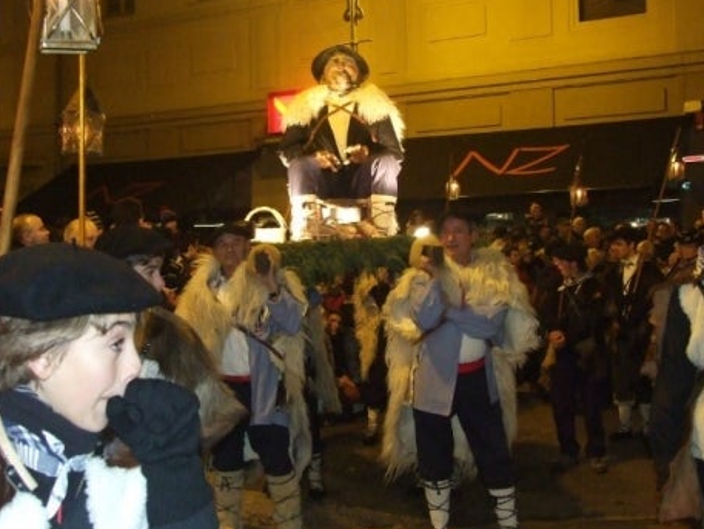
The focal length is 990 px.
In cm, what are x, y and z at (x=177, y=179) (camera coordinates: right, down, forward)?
(-379, -184, 2130)

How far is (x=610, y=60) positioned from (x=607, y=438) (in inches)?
410

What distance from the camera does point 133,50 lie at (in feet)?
76.0

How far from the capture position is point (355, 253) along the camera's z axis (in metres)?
6.78

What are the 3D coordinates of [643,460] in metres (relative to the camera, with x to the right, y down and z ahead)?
(2.46, 1.65, 8.50)

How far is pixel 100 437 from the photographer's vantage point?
2.05 metres

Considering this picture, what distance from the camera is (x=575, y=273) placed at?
877 centimetres

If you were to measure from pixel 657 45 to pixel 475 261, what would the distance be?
12.8 meters

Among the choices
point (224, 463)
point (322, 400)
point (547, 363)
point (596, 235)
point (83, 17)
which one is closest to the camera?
point (83, 17)

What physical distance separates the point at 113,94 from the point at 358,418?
15.4 metres

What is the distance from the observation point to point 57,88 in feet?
78.1

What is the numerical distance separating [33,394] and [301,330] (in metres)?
4.57

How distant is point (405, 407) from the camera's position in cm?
707

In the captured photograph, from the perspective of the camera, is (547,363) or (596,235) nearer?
(547,363)

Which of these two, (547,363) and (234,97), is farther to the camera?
(234,97)

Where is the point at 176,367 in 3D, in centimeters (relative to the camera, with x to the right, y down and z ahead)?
(-65, 38, 366)

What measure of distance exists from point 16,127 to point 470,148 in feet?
54.4

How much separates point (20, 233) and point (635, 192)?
12.3 metres

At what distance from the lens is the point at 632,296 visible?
8946 millimetres

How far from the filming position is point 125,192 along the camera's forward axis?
21.7 m

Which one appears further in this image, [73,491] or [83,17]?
[83,17]

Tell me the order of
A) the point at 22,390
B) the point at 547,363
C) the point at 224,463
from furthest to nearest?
the point at 547,363, the point at 224,463, the point at 22,390

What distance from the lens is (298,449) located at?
668cm
